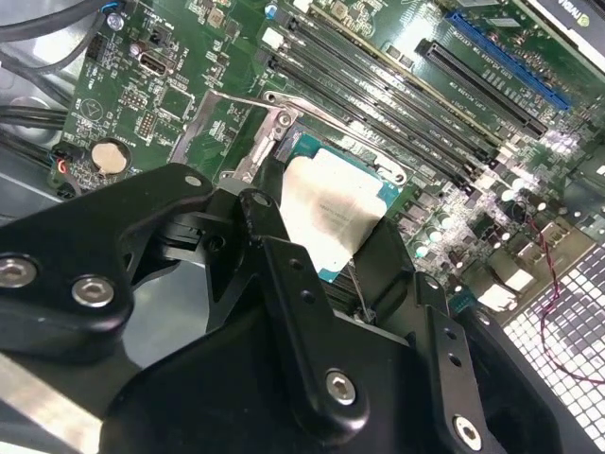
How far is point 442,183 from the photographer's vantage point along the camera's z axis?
24.6cm

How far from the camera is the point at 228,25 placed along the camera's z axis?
19.6 cm

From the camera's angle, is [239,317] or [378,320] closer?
[239,317]

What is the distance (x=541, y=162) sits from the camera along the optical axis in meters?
0.240

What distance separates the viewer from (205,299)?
0.790 ft

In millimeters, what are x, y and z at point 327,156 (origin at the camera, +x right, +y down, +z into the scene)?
(10, -25, 137)

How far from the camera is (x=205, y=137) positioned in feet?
0.742

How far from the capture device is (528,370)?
97 mm

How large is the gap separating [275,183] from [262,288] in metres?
0.057

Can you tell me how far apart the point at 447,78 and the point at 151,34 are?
0.164m

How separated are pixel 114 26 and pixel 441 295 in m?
0.205

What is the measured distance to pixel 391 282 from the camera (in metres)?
0.128

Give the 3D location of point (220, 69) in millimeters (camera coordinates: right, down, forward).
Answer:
(-45, -87, 207)

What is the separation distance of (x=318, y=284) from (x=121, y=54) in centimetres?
18.8

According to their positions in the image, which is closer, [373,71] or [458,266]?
[373,71]

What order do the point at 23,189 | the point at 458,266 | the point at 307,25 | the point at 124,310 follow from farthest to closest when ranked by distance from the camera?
the point at 458,266 > the point at 23,189 > the point at 307,25 > the point at 124,310

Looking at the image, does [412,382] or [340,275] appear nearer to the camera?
[412,382]

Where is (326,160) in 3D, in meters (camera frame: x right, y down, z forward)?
(0.009, -0.024, 0.137)

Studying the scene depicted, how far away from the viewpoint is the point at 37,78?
220 mm

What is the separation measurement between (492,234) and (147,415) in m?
0.258

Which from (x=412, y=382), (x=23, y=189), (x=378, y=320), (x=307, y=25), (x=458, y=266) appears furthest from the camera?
(x=458, y=266)

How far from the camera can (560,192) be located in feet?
0.823

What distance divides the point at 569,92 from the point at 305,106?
0.447 ft
